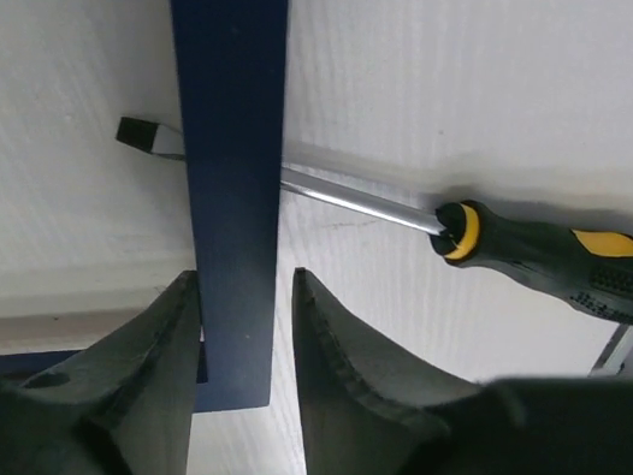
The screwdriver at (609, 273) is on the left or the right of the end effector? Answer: right
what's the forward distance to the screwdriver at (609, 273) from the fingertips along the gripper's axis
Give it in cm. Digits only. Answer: 0.6
